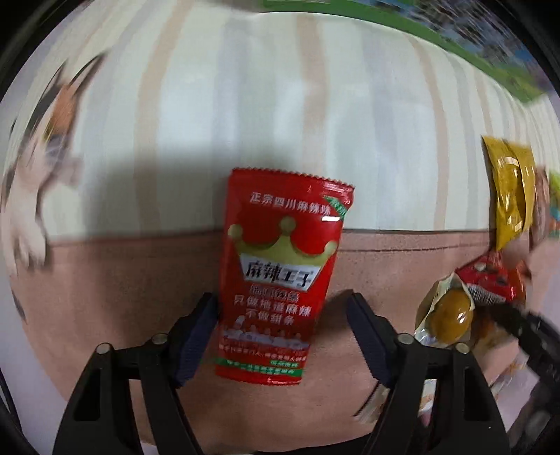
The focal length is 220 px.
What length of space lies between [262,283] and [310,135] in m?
0.077

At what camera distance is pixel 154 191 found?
96 millimetres

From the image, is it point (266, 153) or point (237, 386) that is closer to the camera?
point (266, 153)

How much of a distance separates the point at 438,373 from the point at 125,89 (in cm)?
20.4

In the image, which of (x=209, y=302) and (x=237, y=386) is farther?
(x=237, y=386)

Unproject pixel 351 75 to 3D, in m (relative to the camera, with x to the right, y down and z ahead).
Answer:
(0.040, -0.093, 0.094)

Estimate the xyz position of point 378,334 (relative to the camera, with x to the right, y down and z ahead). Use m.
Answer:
(0.042, 0.042, 0.080)

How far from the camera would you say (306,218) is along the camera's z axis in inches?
3.59

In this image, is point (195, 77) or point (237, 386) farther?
point (237, 386)

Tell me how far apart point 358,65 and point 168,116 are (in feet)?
0.366

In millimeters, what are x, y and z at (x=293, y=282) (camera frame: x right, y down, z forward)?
(6, 22, 99)

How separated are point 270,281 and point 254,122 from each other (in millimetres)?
78

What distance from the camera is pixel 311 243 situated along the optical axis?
94 millimetres

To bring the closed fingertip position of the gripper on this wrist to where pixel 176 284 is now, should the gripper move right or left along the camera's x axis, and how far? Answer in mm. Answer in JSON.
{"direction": "left", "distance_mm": 60}

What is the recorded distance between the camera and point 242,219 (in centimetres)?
9.1

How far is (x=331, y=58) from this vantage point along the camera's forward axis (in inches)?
3.51

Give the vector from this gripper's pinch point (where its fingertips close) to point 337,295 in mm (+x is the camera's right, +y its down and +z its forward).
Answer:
(34, 2, -5)

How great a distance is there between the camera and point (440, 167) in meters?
0.111

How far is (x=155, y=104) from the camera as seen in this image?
0.277 ft

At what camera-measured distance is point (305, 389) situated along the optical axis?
0.459 feet

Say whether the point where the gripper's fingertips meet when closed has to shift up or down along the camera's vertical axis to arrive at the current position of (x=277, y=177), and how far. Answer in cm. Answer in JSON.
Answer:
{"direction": "up", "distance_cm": 5.9}

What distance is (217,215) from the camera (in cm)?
10.5

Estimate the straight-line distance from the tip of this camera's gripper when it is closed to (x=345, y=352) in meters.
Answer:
0.069
